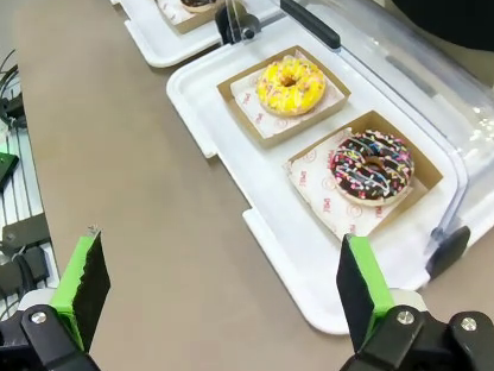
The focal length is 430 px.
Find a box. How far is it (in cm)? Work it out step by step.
Pixel: (253, 118)
Edge pixels: (237, 120), (329, 70)
Apparent span = √((329 − 237)² + (120 − 70)²) = 105 px
Physical span ≈ 14.6 cm
Depth = focal length × physical span / apparent span = 430 × 14.6 / 105 = 59.8 cm
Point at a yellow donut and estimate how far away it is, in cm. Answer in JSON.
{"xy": [290, 86], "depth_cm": 57.6}
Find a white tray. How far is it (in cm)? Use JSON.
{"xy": [301, 249], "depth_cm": 45.3}
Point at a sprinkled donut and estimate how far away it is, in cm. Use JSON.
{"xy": [372, 163], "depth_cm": 45.4}
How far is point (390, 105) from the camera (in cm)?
54.4
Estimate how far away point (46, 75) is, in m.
0.81
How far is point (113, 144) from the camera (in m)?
0.64
